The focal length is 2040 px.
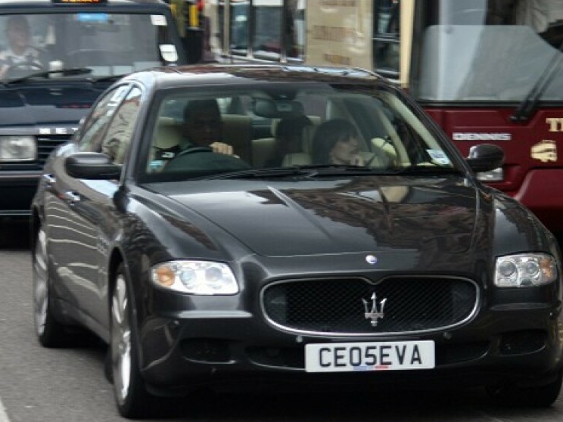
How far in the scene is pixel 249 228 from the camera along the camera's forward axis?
794cm

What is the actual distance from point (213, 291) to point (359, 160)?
155 cm

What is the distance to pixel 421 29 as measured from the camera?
1368cm

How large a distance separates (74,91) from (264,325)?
7.86 m

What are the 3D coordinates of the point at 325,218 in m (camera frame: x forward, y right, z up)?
(8.06, 0.17, -0.03)

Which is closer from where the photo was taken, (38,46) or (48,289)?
(48,289)

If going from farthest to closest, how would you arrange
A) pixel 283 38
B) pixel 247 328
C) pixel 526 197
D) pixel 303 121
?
pixel 283 38
pixel 526 197
pixel 303 121
pixel 247 328

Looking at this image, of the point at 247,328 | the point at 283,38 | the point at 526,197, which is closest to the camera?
the point at 247,328

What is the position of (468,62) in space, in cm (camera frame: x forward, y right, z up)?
(1358, 125, 99)

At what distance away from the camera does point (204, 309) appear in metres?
7.66

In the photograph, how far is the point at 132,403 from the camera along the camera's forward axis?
798 cm

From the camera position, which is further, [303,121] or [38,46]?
[38,46]

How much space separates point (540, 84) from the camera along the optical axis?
13.5 m

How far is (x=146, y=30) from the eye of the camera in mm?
15915

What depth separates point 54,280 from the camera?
9976 mm

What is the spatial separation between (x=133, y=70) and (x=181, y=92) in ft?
21.7

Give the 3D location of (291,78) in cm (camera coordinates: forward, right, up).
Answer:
(939, 5, 61)

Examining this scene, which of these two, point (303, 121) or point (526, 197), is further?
point (526, 197)

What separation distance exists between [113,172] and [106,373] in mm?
956

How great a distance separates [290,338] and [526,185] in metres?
6.16

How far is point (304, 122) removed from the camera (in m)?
9.04

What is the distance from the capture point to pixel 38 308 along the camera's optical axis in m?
10.4

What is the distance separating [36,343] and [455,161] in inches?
99.0
